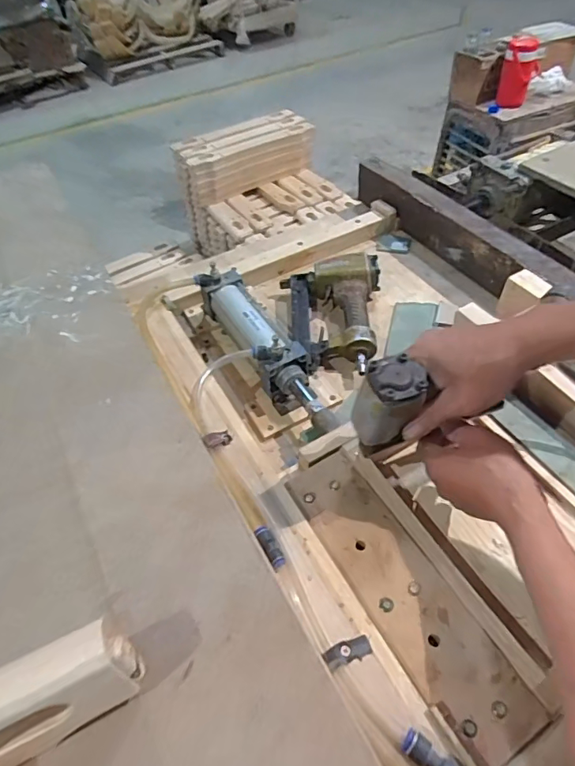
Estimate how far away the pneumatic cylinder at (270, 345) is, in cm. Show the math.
Edge pixels: (211, 267), (331, 430)
Physical size ~ 28.3 cm
Apparent size = sqrt((331 - 211)**2 + (430 - 267)**2) = 202 px
Focal length ~ 470 px
Depth = focal length * physical size / apparent size = 470 * 28.3 / 202 = 65.8 cm
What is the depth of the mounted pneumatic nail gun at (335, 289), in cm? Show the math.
Edge pixels: (361, 253), (362, 375)
Physical size ~ 18.9 cm
Apparent size = sqrt((362 - 361)**2 + (375 - 253)**2) = 122 px
Depth = focal length * physical size / apparent size = 470 * 18.9 / 122 = 72.8 cm
